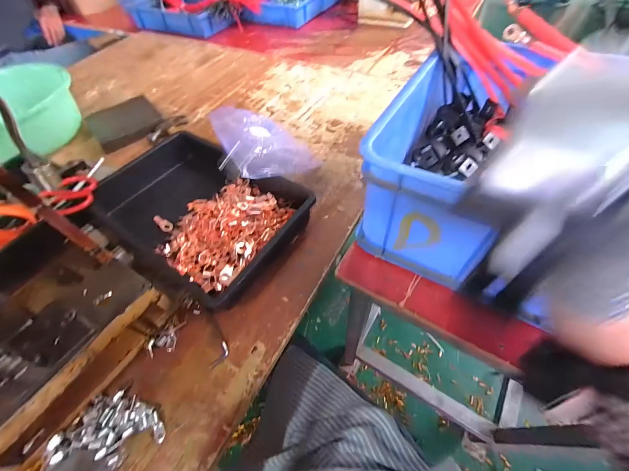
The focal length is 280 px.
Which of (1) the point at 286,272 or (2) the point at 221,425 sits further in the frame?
(1) the point at 286,272

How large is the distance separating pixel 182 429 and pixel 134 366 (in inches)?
4.67

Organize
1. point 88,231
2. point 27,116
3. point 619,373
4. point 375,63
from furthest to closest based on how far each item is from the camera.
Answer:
point 375,63
point 27,116
point 88,231
point 619,373

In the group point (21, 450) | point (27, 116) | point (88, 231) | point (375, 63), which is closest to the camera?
point (21, 450)

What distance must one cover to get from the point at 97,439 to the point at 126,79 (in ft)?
3.14

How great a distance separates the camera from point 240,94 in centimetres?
78.2

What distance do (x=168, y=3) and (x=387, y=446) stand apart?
170.9cm

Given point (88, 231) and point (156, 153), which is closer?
point (88, 231)

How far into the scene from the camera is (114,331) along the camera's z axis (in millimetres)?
350

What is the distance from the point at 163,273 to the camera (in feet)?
1.47

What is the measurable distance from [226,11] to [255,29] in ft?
0.38

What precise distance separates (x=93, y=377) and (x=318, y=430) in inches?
13.48

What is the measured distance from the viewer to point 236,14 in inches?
41.06

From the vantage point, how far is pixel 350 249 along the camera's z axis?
0.48 meters

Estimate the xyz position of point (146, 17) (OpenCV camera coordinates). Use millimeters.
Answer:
(-695, -900, 1130)

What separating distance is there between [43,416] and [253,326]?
25.9cm

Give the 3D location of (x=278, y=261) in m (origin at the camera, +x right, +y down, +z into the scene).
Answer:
(-0.061, 0.044, 0.465)

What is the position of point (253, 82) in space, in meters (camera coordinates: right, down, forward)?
(-0.184, -0.459, 0.823)

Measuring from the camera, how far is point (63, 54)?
1443mm

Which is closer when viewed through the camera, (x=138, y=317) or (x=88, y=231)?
(x=138, y=317)

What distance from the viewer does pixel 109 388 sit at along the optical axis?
37.2 centimetres

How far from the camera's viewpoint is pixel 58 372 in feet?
1.03

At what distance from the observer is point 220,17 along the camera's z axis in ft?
3.41
